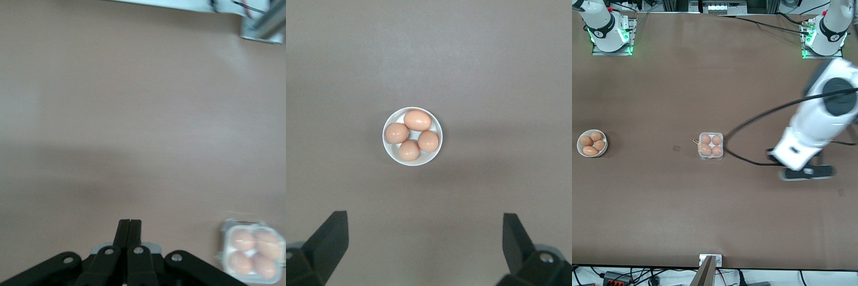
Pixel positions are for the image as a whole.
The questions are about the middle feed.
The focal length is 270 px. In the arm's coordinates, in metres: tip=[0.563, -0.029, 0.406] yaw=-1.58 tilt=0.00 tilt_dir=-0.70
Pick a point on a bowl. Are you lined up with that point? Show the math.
Bowl: pixel (389, 148)
Spot straight below the gripper: (438, 131)
Gap right in the image ~ -0.100 m
Gap up in the image ~ -0.033 m
Image right, in the arm's axes = (cos(yaw), sin(yaw)) = (cos(-1.58), sin(-1.58)) = (-0.009, -1.000)
Image up, in the arm's axes = (-sin(yaw), cos(yaw)) = (1.000, -0.009)
Move = gap right * image right + gap up * image up = -0.100 * (-0.009, -1.000) + (-0.033) * (1.000, -0.009) = (-0.032, 0.100) m
Target = tip + move = (0.563, -0.029) + (-0.032, 0.100) = (0.531, 0.071) m
Length of the move = sqrt((-0.032)**2 + 0.100**2) = 0.105 m
Lined up (within 0.02 m)? 0.105 >= 0.02, so no
